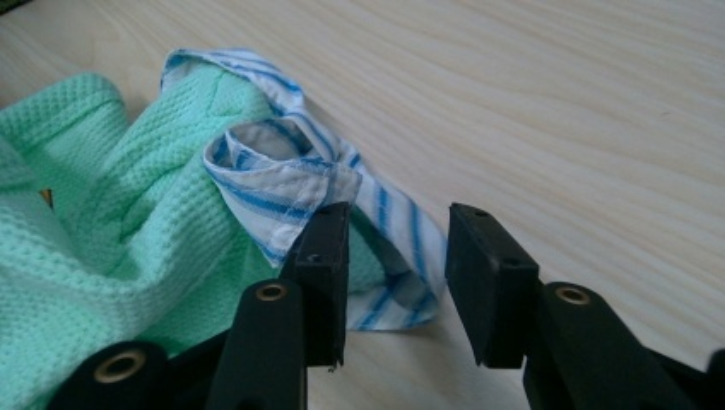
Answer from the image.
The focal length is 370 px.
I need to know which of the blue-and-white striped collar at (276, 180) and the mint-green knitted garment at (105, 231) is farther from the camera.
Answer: the mint-green knitted garment
